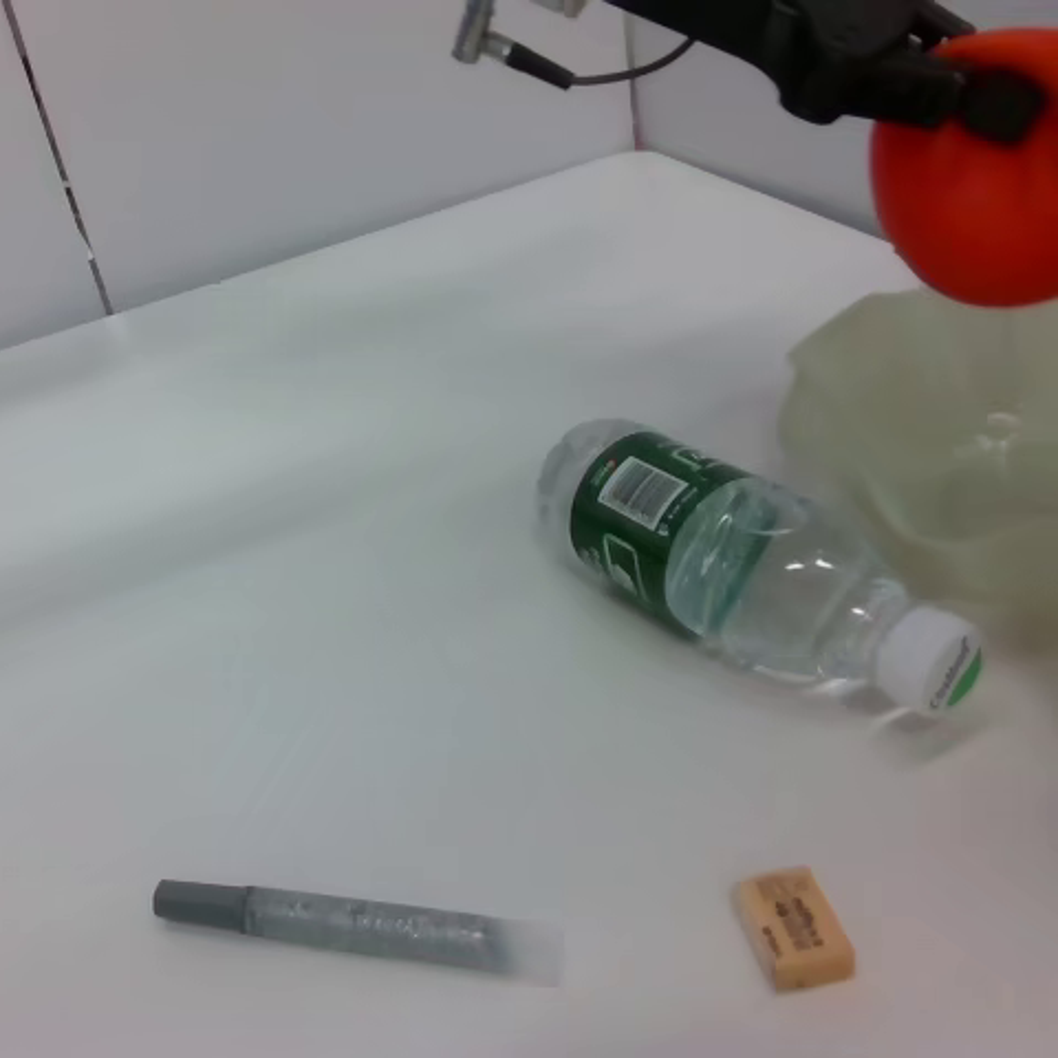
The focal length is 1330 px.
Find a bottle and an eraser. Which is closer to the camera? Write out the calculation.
Bottle: pixel (721, 552), depth ≈ 47.5 cm
Eraser: pixel (801, 946), depth ≈ 36.6 cm
Depths: 36.6 < 47.5
Closer to the camera: eraser
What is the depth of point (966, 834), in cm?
40.2
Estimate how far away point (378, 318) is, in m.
0.816
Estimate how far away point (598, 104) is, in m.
0.969
